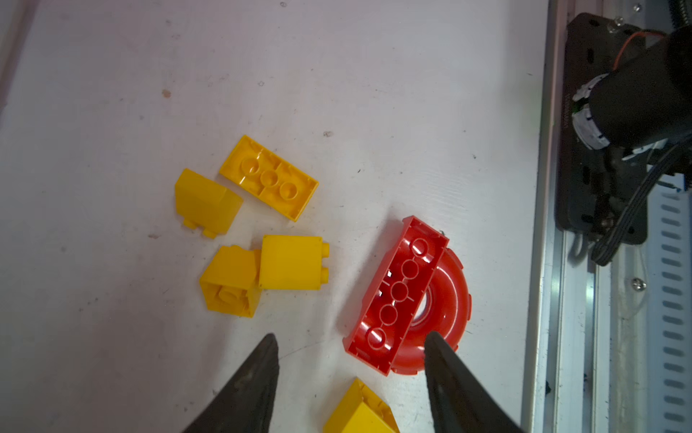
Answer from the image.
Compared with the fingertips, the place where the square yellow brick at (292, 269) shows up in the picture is higher.
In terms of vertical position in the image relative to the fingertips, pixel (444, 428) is further down.
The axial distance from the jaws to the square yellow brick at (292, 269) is 6.1 cm.
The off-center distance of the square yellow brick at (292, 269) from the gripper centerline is 3.4 cm to the left.
